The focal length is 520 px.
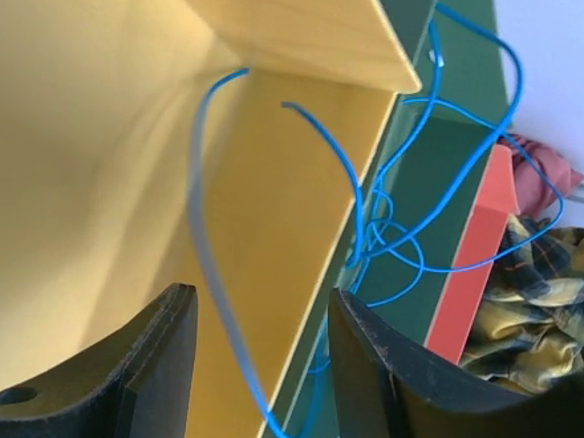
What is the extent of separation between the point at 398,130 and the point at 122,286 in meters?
0.233

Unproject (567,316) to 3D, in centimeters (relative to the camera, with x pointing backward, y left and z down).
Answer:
(-57.1, -29.9, 10.6)

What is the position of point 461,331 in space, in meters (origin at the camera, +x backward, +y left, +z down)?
(-0.489, -0.158, 0.105)

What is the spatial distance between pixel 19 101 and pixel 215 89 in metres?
0.072

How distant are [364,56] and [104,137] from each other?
0.079 metres

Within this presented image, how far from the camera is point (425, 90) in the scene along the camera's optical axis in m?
0.317

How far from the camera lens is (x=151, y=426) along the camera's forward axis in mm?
89

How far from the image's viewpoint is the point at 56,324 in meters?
0.151

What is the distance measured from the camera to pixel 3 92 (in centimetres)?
11.9

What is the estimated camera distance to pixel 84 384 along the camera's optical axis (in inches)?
2.91

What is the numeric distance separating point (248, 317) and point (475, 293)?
1.220 feet

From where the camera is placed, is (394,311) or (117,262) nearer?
(117,262)

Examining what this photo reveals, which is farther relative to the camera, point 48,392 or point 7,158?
point 7,158

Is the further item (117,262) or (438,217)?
(438,217)

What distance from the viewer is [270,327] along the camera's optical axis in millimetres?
169

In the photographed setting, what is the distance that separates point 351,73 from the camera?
169mm

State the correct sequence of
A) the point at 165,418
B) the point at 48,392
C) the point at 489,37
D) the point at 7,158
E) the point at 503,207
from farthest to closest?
1. the point at 503,207
2. the point at 489,37
3. the point at 7,158
4. the point at 165,418
5. the point at 48,392

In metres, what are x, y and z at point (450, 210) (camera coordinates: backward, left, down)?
(-0.341, -0.102, -0.005)

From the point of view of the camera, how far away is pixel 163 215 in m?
0.177

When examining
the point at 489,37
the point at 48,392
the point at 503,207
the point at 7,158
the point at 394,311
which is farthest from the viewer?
the point at 503,207

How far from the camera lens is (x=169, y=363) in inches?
4.10

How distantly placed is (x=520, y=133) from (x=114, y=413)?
668mm

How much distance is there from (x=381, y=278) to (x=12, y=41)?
27.2cm
